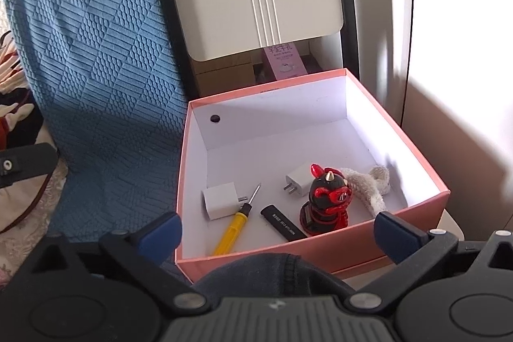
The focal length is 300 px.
Query: Teleop here, how wide is the white charger block at (220, 200) so I can set the jaws, in cm?
Result: about 5.1 cm
Query: How far would I have to move to get from the white charger block at (220, 200) to the yellow screwdriver at (227, 242) in a straight line, in cm?
Result: about 6.5 cm
